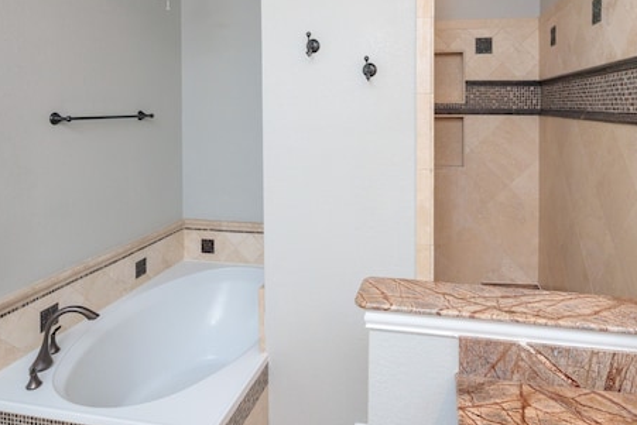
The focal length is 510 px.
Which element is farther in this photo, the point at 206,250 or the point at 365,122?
the point at 206,250

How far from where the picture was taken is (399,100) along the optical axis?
2.08 metres

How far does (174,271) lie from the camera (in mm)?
3343

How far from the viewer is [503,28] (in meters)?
2.95

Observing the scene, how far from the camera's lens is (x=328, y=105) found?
7.03ft

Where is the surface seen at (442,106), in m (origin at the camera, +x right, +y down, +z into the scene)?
(0.77, -0.65, 3.11)

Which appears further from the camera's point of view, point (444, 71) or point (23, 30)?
point (444, 71)

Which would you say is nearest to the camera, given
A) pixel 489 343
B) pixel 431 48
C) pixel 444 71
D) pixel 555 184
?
pixel 489 343

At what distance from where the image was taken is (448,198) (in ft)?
10.4

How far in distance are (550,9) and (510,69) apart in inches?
16.0

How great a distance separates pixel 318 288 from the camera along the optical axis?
223cm

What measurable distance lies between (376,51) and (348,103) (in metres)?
0.24

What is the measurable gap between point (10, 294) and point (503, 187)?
8.41 feet

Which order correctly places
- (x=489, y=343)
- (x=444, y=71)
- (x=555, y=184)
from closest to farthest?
1. (x=489, y=343)
2. (x=555, y=184)
3. (x=444, y=71)

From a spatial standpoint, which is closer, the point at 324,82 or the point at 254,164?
the point at 324,82

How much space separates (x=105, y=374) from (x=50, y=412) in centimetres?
62

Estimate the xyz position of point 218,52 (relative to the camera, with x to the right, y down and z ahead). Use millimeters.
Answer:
(-641, -1032, 3363)

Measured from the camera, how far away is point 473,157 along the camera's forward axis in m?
3.08

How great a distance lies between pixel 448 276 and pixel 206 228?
163 cm

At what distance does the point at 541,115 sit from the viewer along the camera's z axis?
288 cm

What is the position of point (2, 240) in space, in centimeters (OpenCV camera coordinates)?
(-126, 11, 215)

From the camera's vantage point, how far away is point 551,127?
105 inches

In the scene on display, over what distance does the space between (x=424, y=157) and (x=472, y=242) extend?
1.26 m
